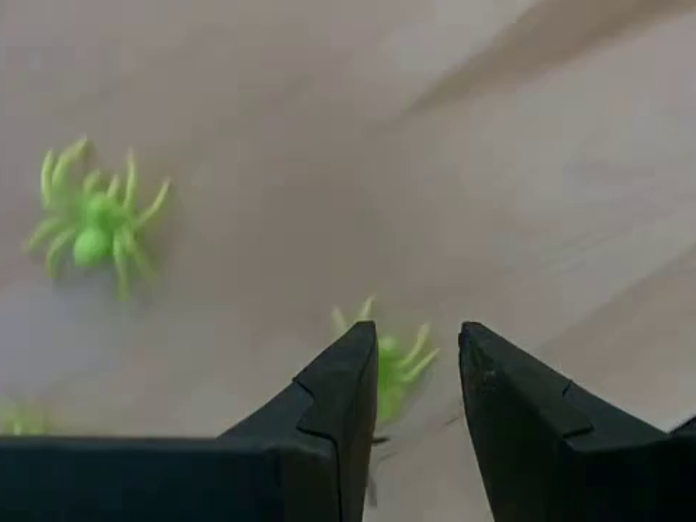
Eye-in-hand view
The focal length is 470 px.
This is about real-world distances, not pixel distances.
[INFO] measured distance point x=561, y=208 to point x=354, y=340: 65 mm
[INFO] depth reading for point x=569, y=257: 119 mm
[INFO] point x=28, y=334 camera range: 112 mm
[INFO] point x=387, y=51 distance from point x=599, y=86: 52 mm
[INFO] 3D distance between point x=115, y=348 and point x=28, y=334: 19 mm
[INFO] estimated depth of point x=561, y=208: 116 mm
